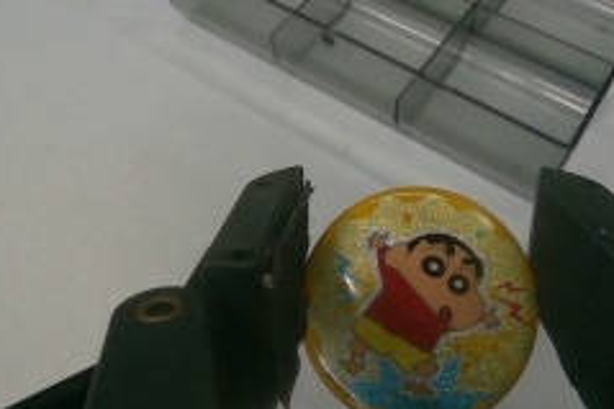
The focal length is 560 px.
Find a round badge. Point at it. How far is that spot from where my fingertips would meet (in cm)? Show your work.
Where the fingertips would meet: pixel (408, 217), depth: about 11.2 cm
Round badge: pixel (420, 284), depth: about 8.6 cm
Ahead = object depth - fingertip depth = 8.6 - 11.2 = -2.6 cm
Right of the fingertips: about 0.0 cm
Down from the fingertips: about 0.9 cm
Straight-line distance = sqrt(ahead^2 + right^2 + down^2) = sqrt((-2.6)^2 + 0.0^2 + 0.9^2) = 2.8 cm
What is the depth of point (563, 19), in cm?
25.4
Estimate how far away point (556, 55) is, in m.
0.244
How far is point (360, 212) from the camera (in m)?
0.092
